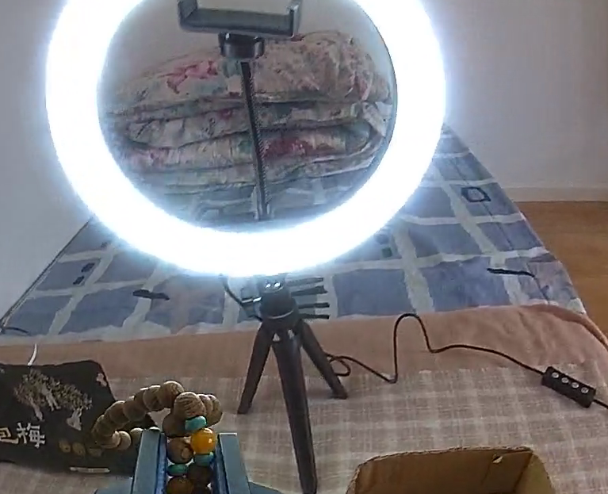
Question: hey which is further back, the point at (449, 212) or the point at (228, 423)
Use a full sentence.
Answer: For the point at (449, 212) versus the point at (228, 423), the deeper object is the point at (449, 212).

Question: How far away does the point at (395, 257) sit from the point where this was shot? Give it in inches. Use a full sentence.
Answer: The range from the camera to the point at (395, 257) is 32.0 in.

Question: distance camera the point at (426, 204)
Give it in inches. Use a full sentence.
Answer: The scene depth at the point at (426, 204) is 39.2 in.

